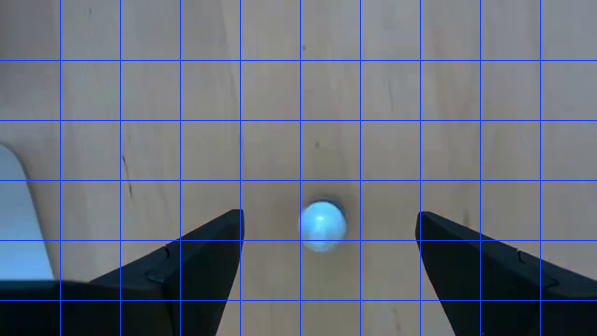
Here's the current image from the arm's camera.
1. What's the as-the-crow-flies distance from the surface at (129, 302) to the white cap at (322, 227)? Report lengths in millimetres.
~68 mm
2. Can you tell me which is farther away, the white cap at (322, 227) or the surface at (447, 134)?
the surface at (447, 134)
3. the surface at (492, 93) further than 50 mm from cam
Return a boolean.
true
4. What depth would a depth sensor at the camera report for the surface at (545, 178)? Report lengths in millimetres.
~133 mm
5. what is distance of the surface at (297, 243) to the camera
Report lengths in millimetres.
~148 mm
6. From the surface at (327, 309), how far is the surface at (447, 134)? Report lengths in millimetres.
~101 mm
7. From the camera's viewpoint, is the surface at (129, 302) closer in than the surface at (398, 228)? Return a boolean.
true
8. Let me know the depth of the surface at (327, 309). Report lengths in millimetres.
~147 mm
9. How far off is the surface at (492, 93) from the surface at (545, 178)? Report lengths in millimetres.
~45 mm
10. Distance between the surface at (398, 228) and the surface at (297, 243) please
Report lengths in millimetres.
~49 mm
